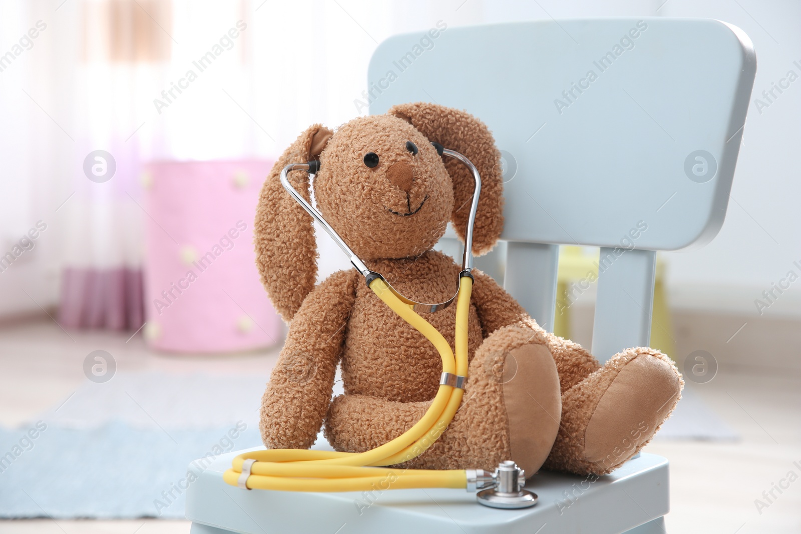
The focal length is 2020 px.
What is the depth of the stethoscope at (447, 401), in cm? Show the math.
Edges: (447, 149), (447, 487)
Actual size ≈ 26.1 cm
Size in the image = 487 - 149 = 338 px
Depth = focal length * actual size / size in the image = 2020 * 26.1 / 338 = 156.0 cm
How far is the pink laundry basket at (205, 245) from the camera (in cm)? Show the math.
Edges: (212, 160), (212, 353)
Actual size ≈ 37.0 cm
Size in the image = 353 - 160 = 193 px
Depth = focal length * actual size / size in the image = 2020 * 37.0 / 193 = 387.3 cm
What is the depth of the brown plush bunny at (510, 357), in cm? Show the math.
Edges: (265, 389), (682, 389)
Actual size ≈ 33.4 cm
Size in the image = 682 - 265 = 417 px
Depth = focal length * actual size / size in the image = 2020 * 33.4 / 417 = 161.8 cm
